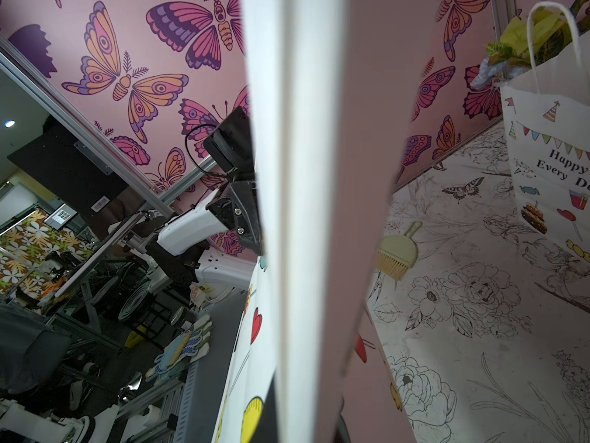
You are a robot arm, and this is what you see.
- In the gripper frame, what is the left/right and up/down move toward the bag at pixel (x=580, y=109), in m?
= 0.310 to the right / 0.065 up
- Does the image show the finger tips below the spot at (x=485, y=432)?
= no
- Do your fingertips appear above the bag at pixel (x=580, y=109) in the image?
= no
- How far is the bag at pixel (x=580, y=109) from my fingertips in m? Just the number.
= 0.392
